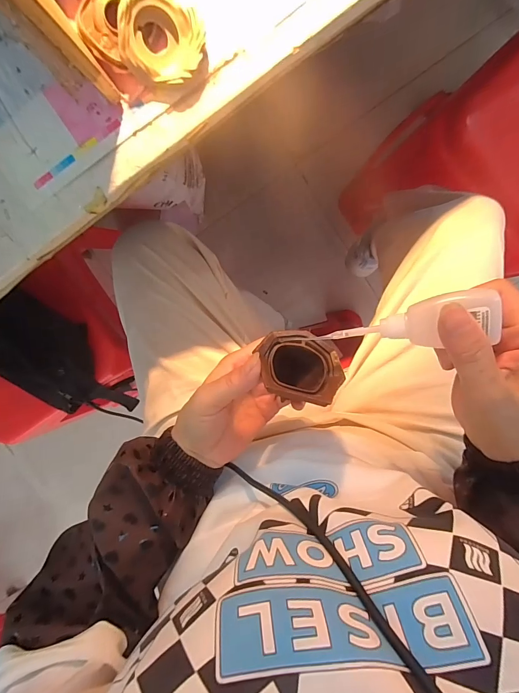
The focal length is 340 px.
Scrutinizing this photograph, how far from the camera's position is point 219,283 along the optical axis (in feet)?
1.49

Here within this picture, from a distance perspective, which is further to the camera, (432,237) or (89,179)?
(432,237)

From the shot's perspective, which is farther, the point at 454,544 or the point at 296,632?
the point at 454,544

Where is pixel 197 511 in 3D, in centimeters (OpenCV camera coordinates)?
(-5.3, 13.9, 28.6)

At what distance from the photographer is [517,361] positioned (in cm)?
19.9

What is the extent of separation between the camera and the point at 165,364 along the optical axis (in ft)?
1.26

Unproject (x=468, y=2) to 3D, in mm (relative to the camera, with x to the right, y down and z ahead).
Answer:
(485, -798, 793)

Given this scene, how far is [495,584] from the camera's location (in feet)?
0.54

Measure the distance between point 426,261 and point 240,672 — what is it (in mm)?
403

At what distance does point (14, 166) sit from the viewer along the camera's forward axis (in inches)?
9.32

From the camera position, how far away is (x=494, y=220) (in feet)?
1.26

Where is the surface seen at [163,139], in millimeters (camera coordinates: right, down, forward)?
(-65, -141, 233)

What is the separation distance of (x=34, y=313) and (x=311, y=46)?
0.44 m

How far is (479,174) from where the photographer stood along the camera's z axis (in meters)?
0.52

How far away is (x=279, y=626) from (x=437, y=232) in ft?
1.32

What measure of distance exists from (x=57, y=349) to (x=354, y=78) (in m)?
0.92

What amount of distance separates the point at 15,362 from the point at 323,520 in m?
0.48

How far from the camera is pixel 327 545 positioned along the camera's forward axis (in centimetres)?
20.1

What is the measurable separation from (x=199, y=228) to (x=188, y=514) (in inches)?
30.98

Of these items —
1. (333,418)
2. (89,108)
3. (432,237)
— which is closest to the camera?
(89,108)

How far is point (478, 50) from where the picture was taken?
833 millimetres

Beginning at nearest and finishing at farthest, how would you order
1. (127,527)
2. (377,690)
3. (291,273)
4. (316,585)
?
(377,690)
(316,585)
(127,527)
(291,273)

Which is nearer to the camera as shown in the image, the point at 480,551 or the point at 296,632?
the point at 296,632
